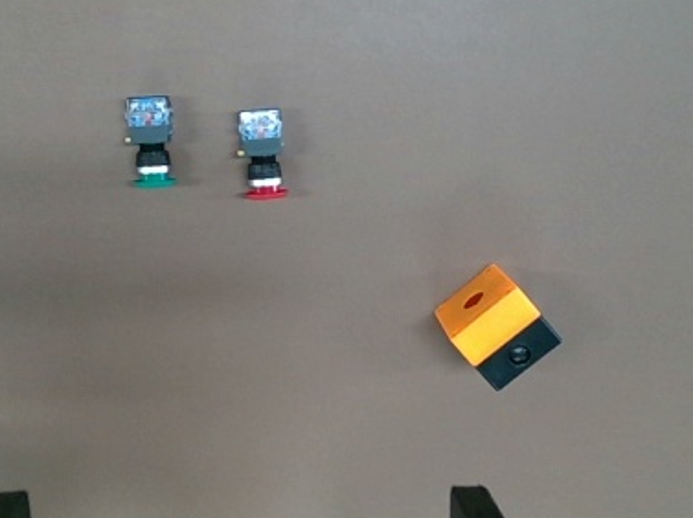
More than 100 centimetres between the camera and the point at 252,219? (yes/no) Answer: No.
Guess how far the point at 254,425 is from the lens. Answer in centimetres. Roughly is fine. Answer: Approx. 70 centimetres.
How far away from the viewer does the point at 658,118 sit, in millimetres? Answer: Approx. 648 millimetres.
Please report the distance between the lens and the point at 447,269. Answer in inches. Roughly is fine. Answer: Approx. 26 inches.
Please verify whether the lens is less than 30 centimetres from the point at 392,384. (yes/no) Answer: No.
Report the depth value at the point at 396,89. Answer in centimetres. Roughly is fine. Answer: Approx. 62 centimetres.
